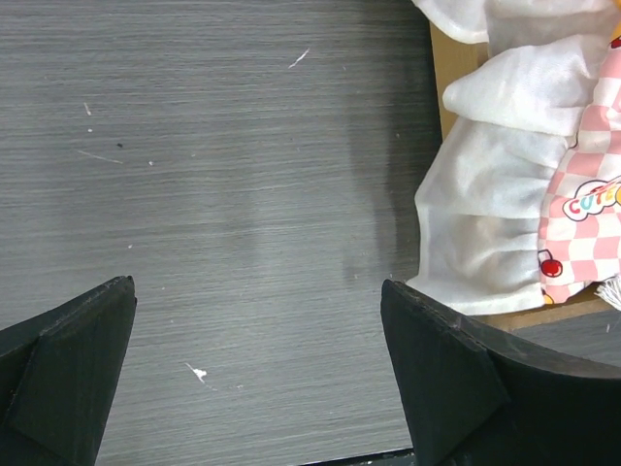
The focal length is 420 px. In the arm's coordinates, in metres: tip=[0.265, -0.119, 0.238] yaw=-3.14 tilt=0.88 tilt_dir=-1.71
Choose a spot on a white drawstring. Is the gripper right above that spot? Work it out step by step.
White drawstring: at (619, 290)
Where the gripper would land: (217, 254)
Error right in the image ≈ 0.260 m
Error up in the image ≈ -0.020 m
Image right, in the arm's axes = (cos(yaw), sin(yaw)) = (cos(-3.14), sin(-3.14)) = (-1.000, -0.002)
Image up, in the arm's axes = (-sin(yaw), cos(yaw)) = (0.002, -1.000)
Move = error right × image right + error up × image up = 0.260 × (-1.000, -0.002) + (-0.020) × (0.002, -1.000) = (-0.260, 0.019) m
Goal = tip + move = (0.265, -0.119) + (-0.260, 0.019) = (0.005, -0.100) m
Distance to move = √((-0.260)² + 0.019²) = 0.261 m
Lined up (within 0.02 m)? 0.261 ≥ 0.02, so no
